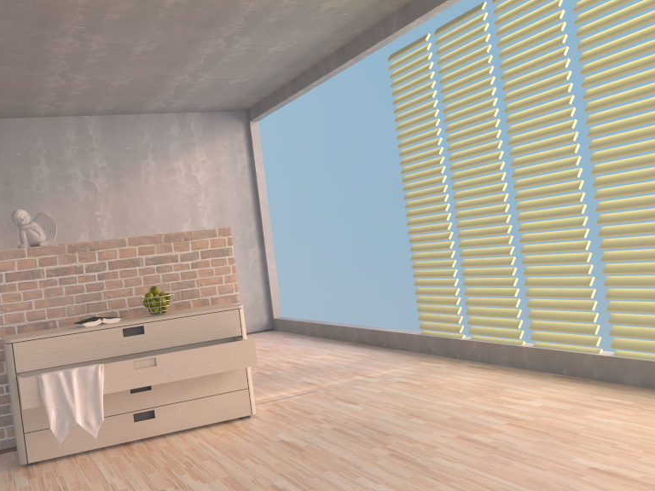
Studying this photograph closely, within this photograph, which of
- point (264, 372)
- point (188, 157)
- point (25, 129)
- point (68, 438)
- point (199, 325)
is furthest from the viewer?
point (188, 157)

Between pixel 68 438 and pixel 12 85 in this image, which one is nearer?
pixel 68 438

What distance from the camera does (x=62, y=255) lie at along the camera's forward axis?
4156mm

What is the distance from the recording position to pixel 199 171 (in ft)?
27.0

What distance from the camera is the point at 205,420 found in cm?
397

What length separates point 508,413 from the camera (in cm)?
348

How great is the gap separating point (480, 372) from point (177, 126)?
4.86 metres

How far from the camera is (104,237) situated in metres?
7.80

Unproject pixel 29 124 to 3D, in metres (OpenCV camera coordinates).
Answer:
(-2.93, -1.19, 7.56)

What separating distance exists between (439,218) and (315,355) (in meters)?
1.65

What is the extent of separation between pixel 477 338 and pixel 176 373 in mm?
2143

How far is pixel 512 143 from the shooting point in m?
4.41

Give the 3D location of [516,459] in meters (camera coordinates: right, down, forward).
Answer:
(0.71, 0.80, 2.80)

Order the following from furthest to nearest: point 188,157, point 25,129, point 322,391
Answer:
point 188,157
point 25,129
point 322,391

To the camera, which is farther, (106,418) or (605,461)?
(106,418)

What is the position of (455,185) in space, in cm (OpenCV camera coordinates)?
(85, -40, 501)

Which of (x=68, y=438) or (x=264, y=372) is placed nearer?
(x=68, y=438)

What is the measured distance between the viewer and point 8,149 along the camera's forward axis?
24.5 ft

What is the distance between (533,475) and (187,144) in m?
6.31

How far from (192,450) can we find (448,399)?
52.6 inches

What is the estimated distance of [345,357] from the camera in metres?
5.82

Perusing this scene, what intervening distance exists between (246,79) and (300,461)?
4.58 m

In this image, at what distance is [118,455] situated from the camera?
3.63 meters
